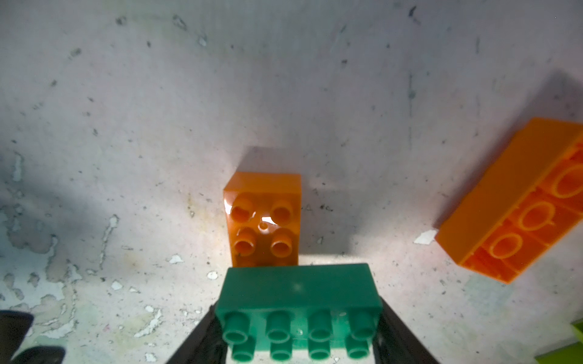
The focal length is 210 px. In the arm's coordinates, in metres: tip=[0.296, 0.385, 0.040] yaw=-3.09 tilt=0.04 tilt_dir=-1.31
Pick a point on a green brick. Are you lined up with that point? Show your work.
Green brick: pixel (300, 290)
Where the gripper would land: (295, 304)
Gap right in the picture ≈ 0.001 m
Gap up in the picture ≈ 0.019 m
Picture right, in the arm's axes = (cos(yaw), sin(yaw)) = (cos(-3.09), sin(-3.09)) = (-0.999, -0.052)
Picture up, in the arm's axes = (-sin(yaw), cos(yaw)) = (0.052, -0.999)
Move = gap right × picture right + gap up × picture up = 0.001 × (-0.999, -0.052) + 0.019 × (0.052, -0.999) = (0.000, -0.019) m
New position = tip + move = (0.296, 0.385) + (0.000, -0.019) = (0.296, 0.366) m
Distance to move = √(0.000² + (-0.019)²) = 0.019 m
Lined up (within 0.02 m)? 0.019 < 0.02, so yes
